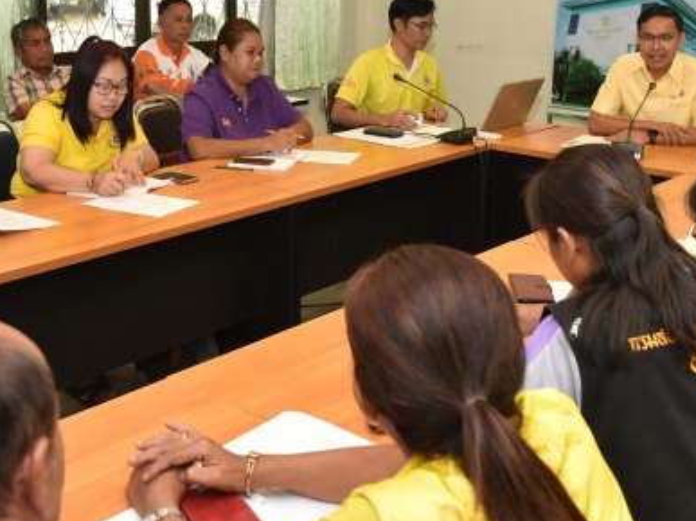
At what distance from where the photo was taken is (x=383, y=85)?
4.92 m

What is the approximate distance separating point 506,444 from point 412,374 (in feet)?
0.36

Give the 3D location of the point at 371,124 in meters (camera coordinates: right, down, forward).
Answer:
(0.10, -0.61, 4.71)

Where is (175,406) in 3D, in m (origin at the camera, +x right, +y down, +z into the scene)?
(-0.29, 0.25, 1.79)

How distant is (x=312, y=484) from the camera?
1470mm

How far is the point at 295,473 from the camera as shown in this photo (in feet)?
4.83

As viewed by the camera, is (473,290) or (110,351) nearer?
(473,290)

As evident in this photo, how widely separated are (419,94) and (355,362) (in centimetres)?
407

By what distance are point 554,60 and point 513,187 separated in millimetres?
1571

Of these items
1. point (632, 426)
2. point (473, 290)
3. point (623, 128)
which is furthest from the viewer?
point (623, 128)

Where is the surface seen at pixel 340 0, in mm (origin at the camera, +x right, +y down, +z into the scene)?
(-49, -1721, 6952)

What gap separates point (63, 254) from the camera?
8.69 feet

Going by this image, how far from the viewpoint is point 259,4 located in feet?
21.8

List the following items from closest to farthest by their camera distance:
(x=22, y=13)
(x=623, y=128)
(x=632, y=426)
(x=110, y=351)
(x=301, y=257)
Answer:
(x=632, y=426), (x=110, y=351), (x=301, y=257), (x=623, y=128), (x=22, y=13)

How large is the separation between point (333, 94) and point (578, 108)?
1.43 m

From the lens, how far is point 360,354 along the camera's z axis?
1052mm

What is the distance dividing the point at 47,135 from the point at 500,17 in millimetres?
3790

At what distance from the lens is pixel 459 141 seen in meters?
4.42

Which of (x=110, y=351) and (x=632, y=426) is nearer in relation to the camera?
(x=632, y=426)

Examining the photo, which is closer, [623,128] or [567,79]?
[623,128]

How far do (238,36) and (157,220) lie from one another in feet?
4.25

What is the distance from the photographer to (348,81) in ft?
16.0

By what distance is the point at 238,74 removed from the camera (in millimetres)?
4129
